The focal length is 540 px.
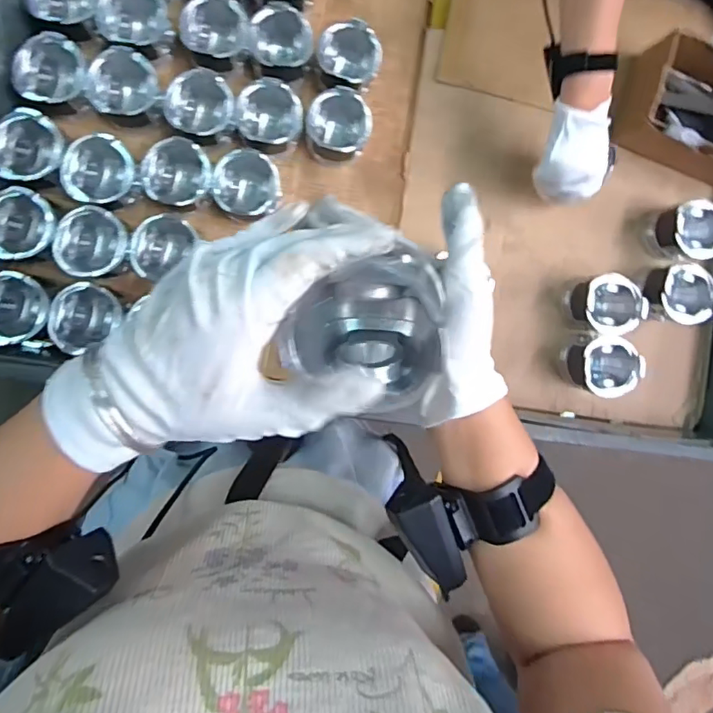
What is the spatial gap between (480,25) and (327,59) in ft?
0.82

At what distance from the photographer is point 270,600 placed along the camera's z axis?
311 millimetres

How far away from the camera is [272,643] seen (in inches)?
10.91

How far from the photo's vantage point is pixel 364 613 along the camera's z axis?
0.31 meters

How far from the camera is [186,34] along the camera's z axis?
0.66 metres

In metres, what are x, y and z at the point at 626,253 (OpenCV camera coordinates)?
(0.432, -0.165, 0.829)

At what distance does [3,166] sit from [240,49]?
325mm

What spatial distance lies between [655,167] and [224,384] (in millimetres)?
824

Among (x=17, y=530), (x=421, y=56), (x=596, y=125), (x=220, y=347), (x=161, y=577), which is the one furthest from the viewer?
(x=421, y=56)

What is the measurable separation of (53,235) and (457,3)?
2.136 ft

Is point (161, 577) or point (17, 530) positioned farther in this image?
point (161, 577)

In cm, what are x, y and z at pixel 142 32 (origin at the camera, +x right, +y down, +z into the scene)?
(-28.9, -44.1, 69.8)

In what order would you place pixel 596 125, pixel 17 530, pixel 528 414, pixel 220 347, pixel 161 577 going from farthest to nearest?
1. pixel 528 414
2. pixel 596 125
3. pixel 161 577
4. pixel 17 530
5. pixel 220 347

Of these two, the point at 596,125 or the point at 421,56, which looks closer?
the point at 596,125

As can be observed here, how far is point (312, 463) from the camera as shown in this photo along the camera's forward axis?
52.8 cm

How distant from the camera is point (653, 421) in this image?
2.791 ft

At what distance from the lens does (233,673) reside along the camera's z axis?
262 millimetres

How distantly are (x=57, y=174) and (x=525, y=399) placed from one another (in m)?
0.71

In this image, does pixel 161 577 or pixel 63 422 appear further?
pixel 161 577

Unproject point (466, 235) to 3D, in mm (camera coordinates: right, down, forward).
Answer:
(68, -75, 319)

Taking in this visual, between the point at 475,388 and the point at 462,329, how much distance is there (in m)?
0.04

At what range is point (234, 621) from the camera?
0.29 m

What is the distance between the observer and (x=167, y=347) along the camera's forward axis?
0.25m
